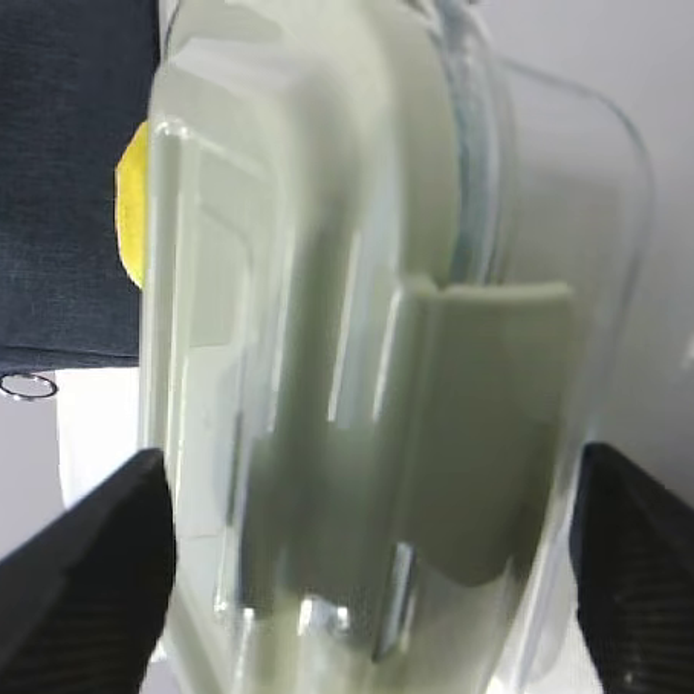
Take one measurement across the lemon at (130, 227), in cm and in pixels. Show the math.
Actual span ≈ 4.8 cm
Endpoints: (130, 278), (132, 138)
Span in the image = sqrt((132 - 130)^2 + (278 - 138)^2) = 140 px
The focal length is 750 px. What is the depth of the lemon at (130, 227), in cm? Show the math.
Depth = focal length * actual span / span in the image = 750 * 4.8 / 140 = 25.7 cm
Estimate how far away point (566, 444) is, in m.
0.13
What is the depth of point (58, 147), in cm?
33.2
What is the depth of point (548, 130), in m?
0.13
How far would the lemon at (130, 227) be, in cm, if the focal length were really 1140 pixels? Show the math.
Depth = focal length * actual span / span in the image = 1140 * 4.8 / 140 = 39.1 cm
